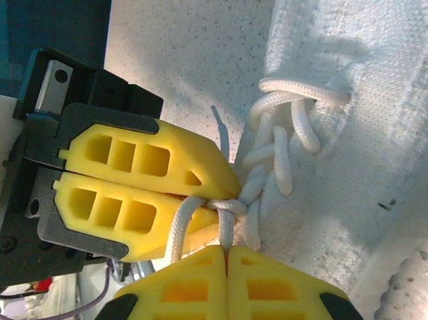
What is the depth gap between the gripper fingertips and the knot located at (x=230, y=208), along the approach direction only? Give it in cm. Approximately 1.3 cm.
